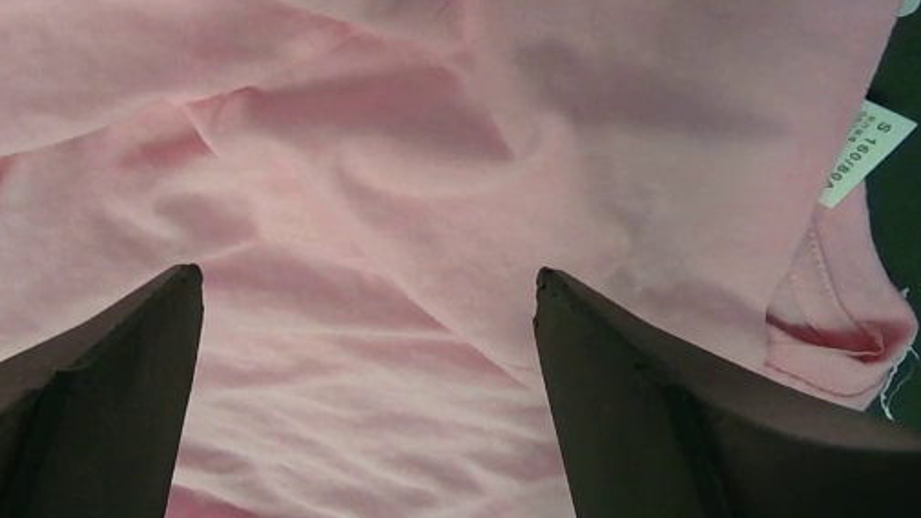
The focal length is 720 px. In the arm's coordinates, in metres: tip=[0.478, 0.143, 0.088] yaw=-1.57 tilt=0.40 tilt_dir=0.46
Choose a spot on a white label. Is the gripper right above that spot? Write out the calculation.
White label: pixel (863, 155)
Going straight down, the gripper lands at: (411, 133)
Error right in the image ≈ 0.124 m
Error up in the image ≈ 0.003 m
Image right, in the arm's axes = (cos(yaw), sin(yaw)) = (cos(-1.57), sin(-1.57)) = (0.001, -1.000)
Image up, in the arm's axes = (-sin(yaw), cos(yaw)) = (1.000, 0.001)
Move = error right × image right + error up × image up = 0.124 × (0.001, -1.000) + 0.003 × (1.000, 0.001) = (0.003, -0.124) m
Goal = tip + move = (0.478, 0.143) + (0.003, -0.124) = (0.481, 0.019) m
Distance to move = √(0.003² + (-0.124)²) = 0.124 m
Lined up (within 0.02 m)? 0.124 ≥ 0.02, so no
